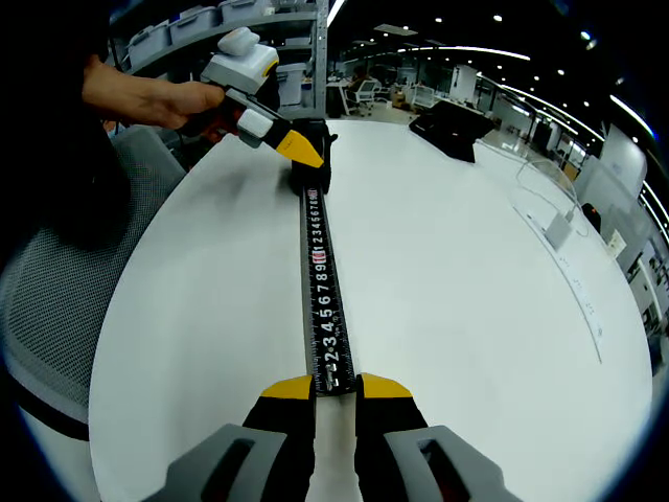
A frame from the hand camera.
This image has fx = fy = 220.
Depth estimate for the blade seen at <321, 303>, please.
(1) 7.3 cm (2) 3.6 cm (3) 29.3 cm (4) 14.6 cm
(4) 14.6 cm
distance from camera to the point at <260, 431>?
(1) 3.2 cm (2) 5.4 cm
(2) 5.4 cm
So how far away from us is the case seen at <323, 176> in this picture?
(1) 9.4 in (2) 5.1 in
(1) 9.4 in
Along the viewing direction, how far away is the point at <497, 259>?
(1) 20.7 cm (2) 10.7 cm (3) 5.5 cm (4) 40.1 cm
(1) 20.7 cm
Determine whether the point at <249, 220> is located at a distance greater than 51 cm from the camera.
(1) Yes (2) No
(2) No
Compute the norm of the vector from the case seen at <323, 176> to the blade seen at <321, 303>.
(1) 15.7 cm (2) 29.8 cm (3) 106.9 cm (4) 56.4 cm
(1) 15.7 cm
